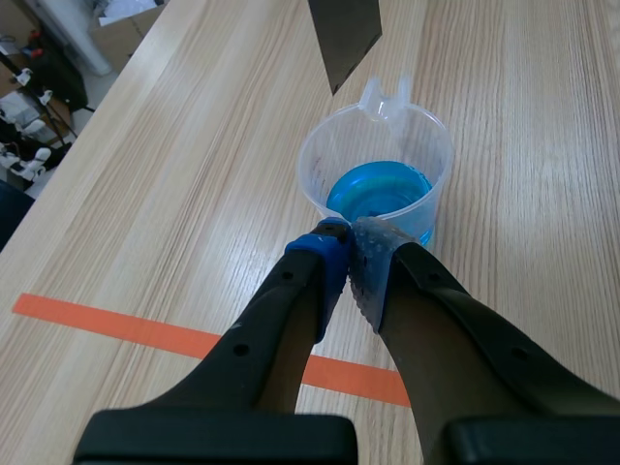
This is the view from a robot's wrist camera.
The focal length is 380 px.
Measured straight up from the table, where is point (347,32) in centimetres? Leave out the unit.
15.1
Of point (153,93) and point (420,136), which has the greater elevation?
point (420,136)
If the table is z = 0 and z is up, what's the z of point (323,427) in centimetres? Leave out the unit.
21.6
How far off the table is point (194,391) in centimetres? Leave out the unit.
20.9
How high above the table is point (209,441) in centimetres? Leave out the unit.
21.9
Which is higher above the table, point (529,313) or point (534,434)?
point (534,434)
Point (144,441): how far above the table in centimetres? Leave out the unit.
22.1
